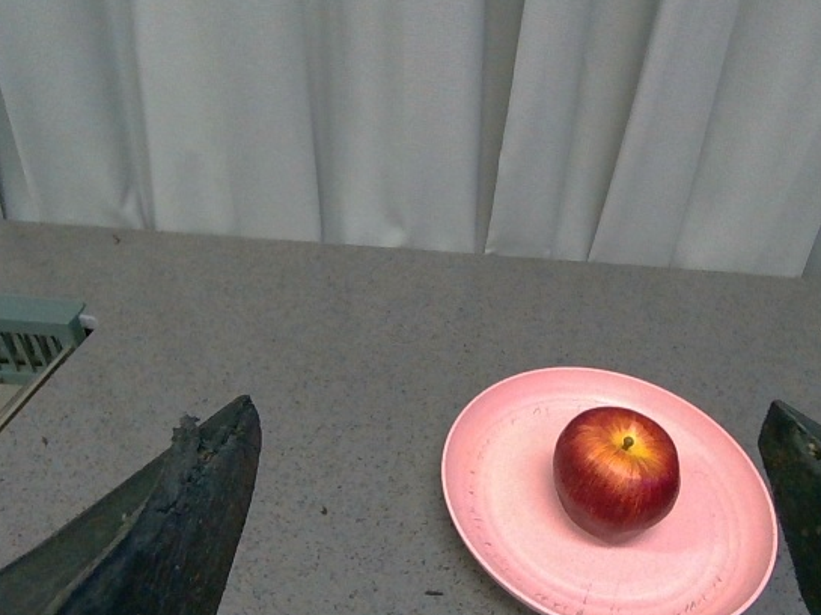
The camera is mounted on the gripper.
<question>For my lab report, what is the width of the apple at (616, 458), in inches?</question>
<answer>3.0in</answer>
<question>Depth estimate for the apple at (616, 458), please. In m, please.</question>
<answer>0.369m</answer>
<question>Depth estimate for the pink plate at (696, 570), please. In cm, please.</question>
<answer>38.2cm</answer>
